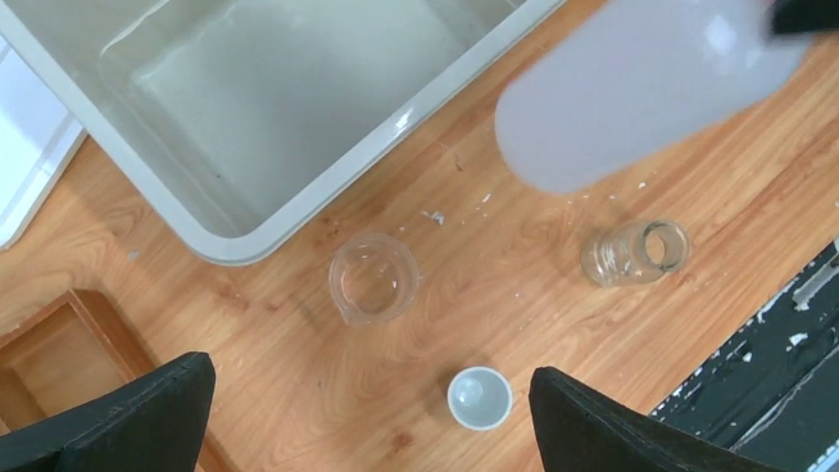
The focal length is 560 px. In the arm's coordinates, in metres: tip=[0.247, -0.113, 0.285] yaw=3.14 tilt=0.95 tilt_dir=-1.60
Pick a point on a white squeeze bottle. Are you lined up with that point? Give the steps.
White squeeze bottle: at (672, 58)
Spot straight below the gripper: (361, 351)
Error right in the image ≈ 0.095 m
Error up in the image ≈ 0.099 m
Image right, in the arm's axes = (cos(yaw), sin(yaw)) = (cos(3.14), sin(3.14)) = (-1.000, 0.002)
Image up, in the arm's axes = (-sin(yaw), cos(yaw)) = (-0.002, -1.000)
Move = error right × image right + error up × image up = 0.095 × (-1.000, 0.002) + 0.099 × (-0.002, -1.000) = (-0.095, -0.099) m
Goal = tip + move = (0.247, -0.113) + (-0.095, -0.099) = (0.152, -0.212) m
Distance to move = √((-0.095)² + (-0.099)²) = 0.137 m
Lined up (within 0.02 m)? 0.137 ≥ 0.02, so no
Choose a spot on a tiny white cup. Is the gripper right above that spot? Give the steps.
Tiny white cup: at (480, 391)
Spot straight below the gripper: (361, 351)
Error right in the image ≈ 0.087 m
Error up in the image ≈ -0.027 m
Image right, in the arm's axes = (cos(yaw), sin(yaw)) = (cos(3.14), sin(3.14)) = (-1.000, 0.002)
Image up, in the arm's axes = (-sin(yaw), cos(yaw)) = (-0.002, -1.000)
Move = error right × image right + error up × image up = 0.087 × (-1.000, 0.002) + (-0.027) × (-0.002, -1.000) = (-0.087, 0.027) m
Goal = tip + move = (0.247, -0.113) + (-0.087, 0.027) = (0.160, -0.086) m
Distance to move = √((-0.087)² + 0.027²) = 0.091 m
Lined up (within 0.02 m)? 0.091 ≥ 0.02, so no
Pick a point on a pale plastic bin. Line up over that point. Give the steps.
Pale plastic bin: at (243, 90)
Spot straight below the gripper: (361, 351)
Error right in the image ≈ -0.094 m
Error up in the image ≈ 0.197 m
Image right, in the arm's axes = (cos(yaw), sin(yaw)) = (cos(3.14), sin(3.14)) = (-1.000, 0.002)
Image up, in the arm's axes = (-sin(yaw), cos(yaw)) = (-0.002, -1.000)
Move = error right × image right + error up × image up = -0.094 × (-1.000, 0.002) + 0.197 × (-0.002, -1.000) = (0.094, -0.197) m
Goal = tip + move = (0.247, -0.113) + (0.094, -0.197) = (0.341, -0.310) m
Distance to move = √(0.094² + (-0.197)²) = 0.218 m
Lined up already (within 0.02 m)? 0.218 ≥ 0.02, so no
